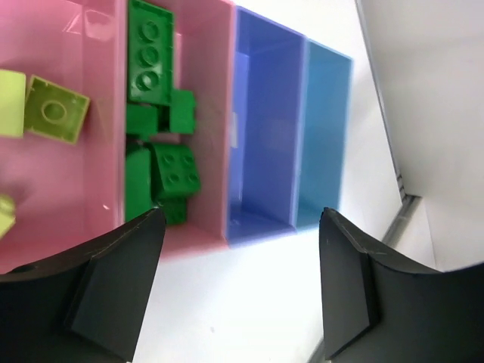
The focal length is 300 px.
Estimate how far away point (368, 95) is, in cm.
45.8
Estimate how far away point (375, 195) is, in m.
0.511
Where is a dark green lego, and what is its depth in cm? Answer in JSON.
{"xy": [182, 110], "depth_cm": 22.1}
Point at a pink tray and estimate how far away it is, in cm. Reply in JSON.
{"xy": [66, 188], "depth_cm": 20.5}
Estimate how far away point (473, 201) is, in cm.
56.4
